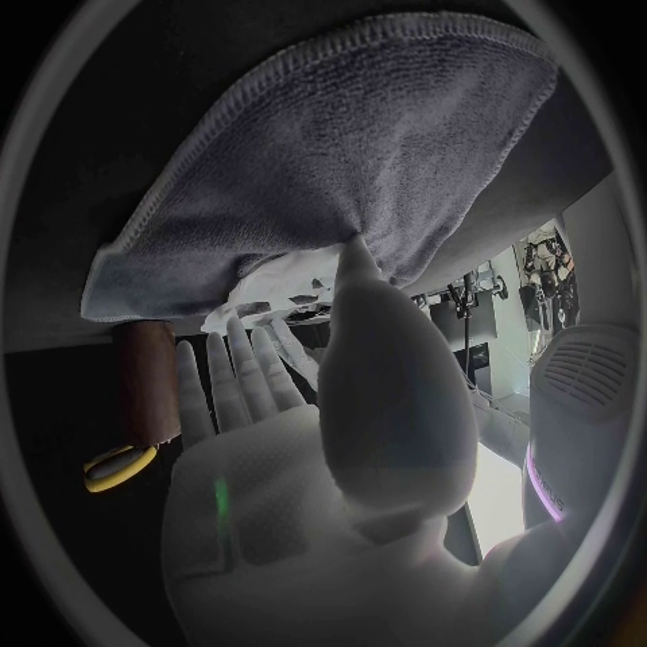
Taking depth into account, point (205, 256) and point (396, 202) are 11.3 centimetres apart.
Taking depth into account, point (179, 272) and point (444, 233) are 20.3 centimetres apart.
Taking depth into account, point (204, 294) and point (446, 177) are 19.0 centimetres apart.
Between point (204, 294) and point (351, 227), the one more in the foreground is point (351, 227).
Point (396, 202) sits 8.8 centimetres from the camera.
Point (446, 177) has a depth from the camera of 6.8 centimetres.
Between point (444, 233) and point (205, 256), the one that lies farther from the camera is point (444, 233).
